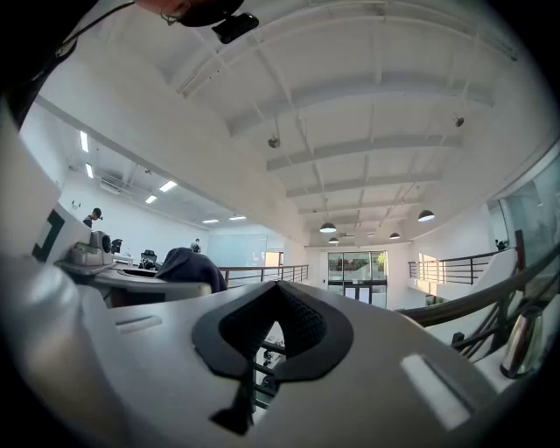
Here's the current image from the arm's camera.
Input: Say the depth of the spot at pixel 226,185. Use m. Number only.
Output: 2.07
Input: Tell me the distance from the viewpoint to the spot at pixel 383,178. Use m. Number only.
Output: 2.99
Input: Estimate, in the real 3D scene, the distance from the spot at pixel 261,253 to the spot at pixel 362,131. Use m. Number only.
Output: 4.91
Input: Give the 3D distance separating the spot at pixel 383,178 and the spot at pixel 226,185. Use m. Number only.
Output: 3.87
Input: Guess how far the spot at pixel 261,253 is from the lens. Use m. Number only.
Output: 5.12
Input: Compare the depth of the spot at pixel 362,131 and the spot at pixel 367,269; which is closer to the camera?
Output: spot at pixel 362,131
